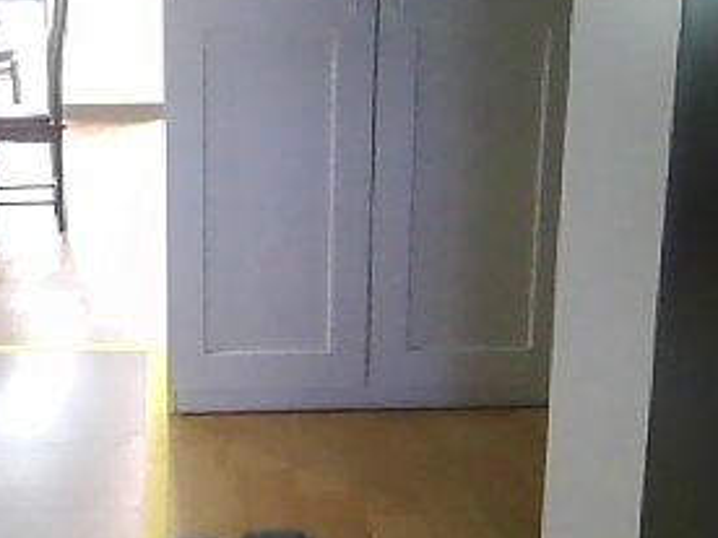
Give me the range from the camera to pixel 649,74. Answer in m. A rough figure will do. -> 1.3 m
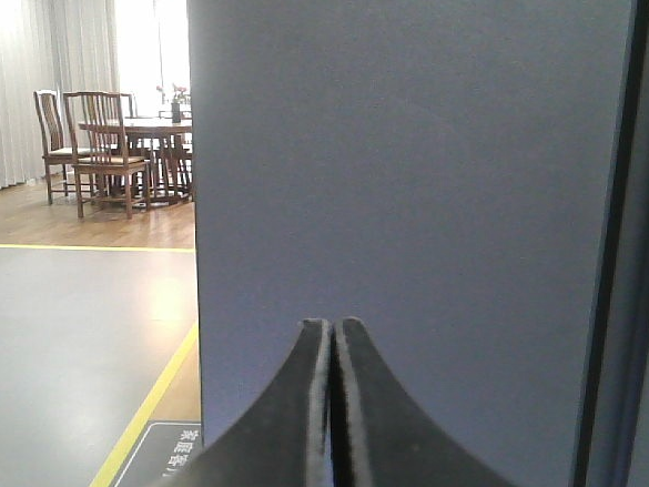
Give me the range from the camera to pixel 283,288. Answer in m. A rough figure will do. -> 0.5 m
